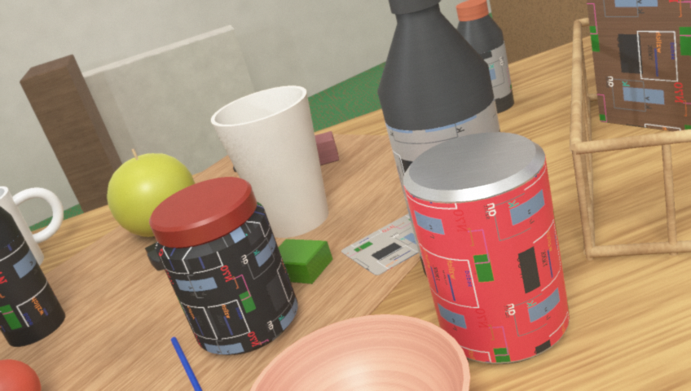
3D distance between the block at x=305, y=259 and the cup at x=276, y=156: 8.8 cm
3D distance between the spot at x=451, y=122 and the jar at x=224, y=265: 15.9 cm
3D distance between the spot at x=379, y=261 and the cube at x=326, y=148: 21.2 cm
